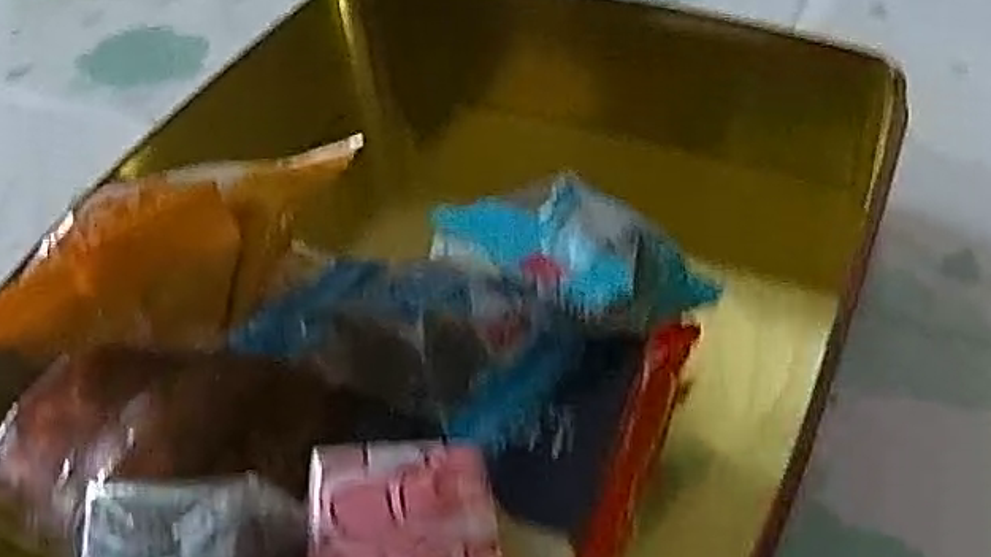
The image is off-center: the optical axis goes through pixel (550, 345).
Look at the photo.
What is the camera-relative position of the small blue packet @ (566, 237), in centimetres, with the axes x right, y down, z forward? (0.2, -2.1, 17.5)
